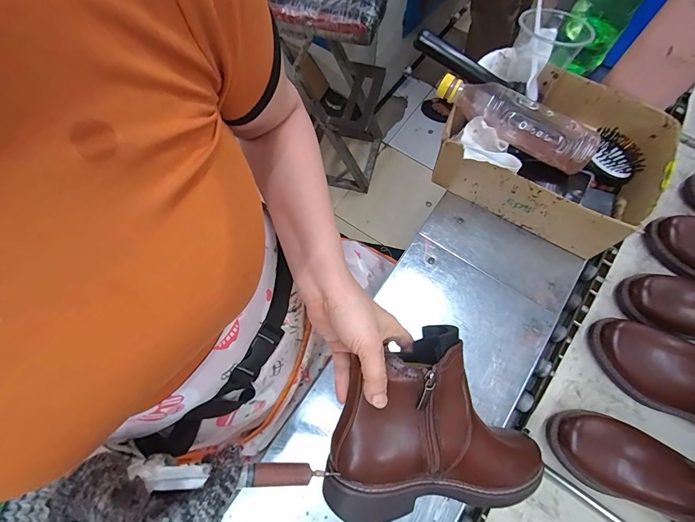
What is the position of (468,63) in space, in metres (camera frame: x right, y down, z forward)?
(0.165, -0.268, 0.474)

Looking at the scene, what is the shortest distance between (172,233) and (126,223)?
20 millimetres

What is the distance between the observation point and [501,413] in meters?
0.441

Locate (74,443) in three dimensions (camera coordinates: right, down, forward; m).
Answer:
(-0.142, 0.095, 0.184)

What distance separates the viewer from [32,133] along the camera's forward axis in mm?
138

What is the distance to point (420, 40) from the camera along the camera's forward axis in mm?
477

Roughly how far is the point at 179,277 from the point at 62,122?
3.23 inches

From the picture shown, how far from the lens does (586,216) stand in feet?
1.391

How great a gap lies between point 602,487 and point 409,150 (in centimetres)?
131.2

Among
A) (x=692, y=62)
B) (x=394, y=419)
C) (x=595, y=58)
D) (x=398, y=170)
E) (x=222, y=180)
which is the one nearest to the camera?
(x=222, y=180)

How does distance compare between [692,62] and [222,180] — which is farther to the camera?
[692,62]

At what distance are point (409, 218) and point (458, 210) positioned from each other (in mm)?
841

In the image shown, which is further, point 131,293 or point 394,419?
point 394,419

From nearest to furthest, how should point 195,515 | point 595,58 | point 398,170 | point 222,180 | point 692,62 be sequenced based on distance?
point 222,180 < point 195,515 < point 692,62 < point 595,58 < point 398,170

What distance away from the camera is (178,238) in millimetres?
183

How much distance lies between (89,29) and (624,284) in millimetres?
666

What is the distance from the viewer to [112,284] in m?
0.171

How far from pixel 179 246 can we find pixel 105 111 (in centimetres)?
6.7

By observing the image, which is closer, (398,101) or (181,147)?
(181,147)

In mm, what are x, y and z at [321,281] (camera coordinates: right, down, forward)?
(-21, 17, 294)

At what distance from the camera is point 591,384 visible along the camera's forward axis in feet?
1.569

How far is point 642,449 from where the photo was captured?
409 millimetres

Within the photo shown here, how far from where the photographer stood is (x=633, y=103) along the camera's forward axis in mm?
481
